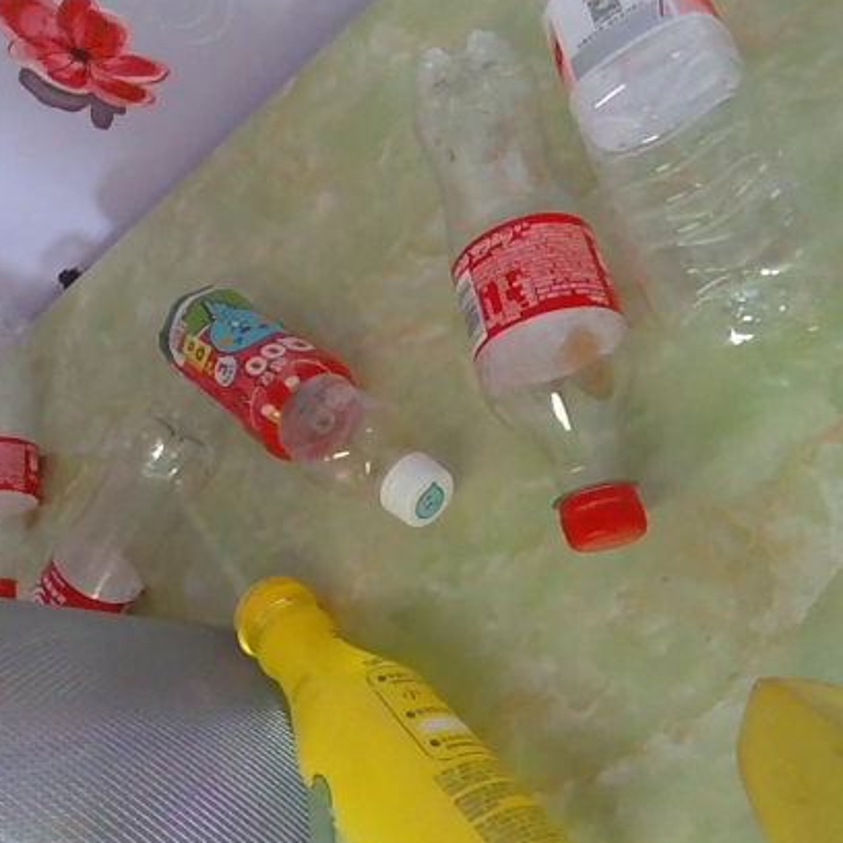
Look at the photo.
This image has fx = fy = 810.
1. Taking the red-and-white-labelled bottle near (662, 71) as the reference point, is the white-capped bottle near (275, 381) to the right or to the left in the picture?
left
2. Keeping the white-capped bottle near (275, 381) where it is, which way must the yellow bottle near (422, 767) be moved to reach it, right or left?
left
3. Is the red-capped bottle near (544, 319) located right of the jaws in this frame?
Yes.
